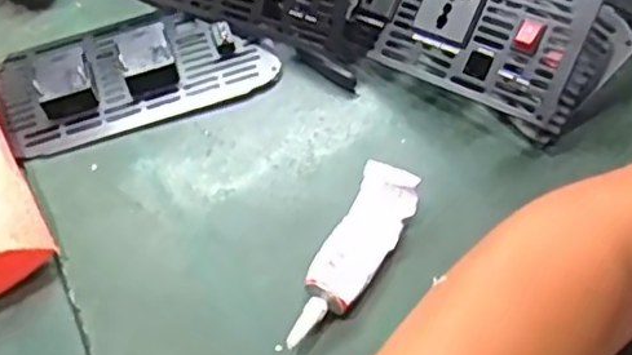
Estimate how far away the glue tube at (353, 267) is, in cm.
43.4
